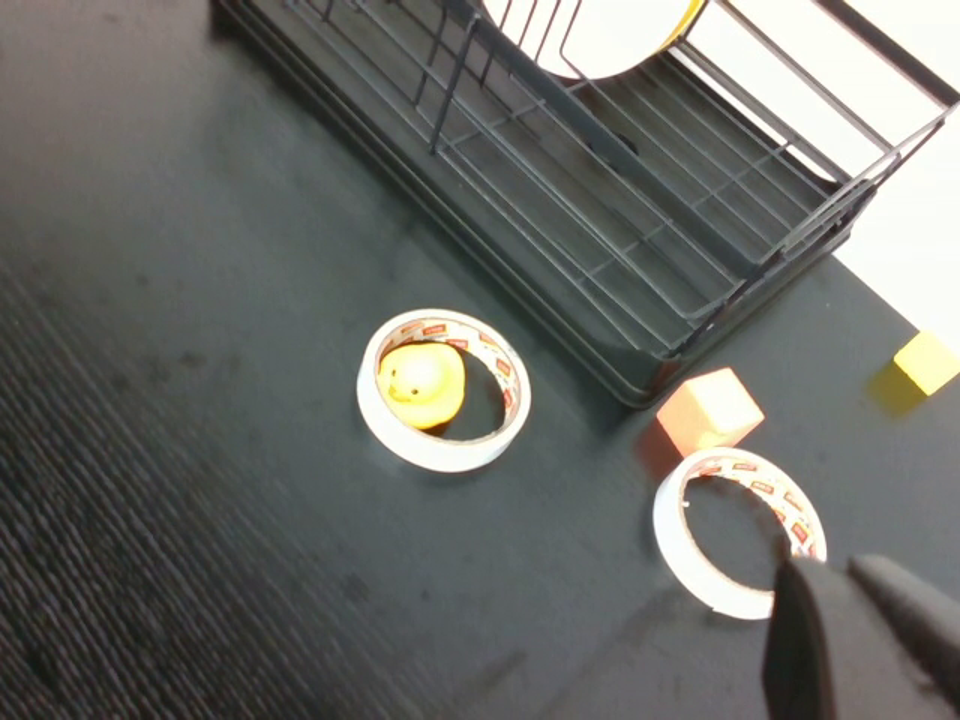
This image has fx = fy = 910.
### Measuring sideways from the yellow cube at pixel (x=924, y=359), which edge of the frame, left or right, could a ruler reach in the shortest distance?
Right.

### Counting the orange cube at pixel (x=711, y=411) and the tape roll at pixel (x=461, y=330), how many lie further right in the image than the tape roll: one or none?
One.

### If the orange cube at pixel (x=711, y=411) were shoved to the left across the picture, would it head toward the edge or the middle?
The middle.

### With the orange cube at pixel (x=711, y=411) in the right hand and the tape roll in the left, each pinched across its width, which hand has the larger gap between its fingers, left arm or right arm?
Left arm.

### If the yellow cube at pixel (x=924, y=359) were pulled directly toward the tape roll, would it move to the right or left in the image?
Left.

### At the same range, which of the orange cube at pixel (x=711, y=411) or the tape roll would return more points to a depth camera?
The tape roll.

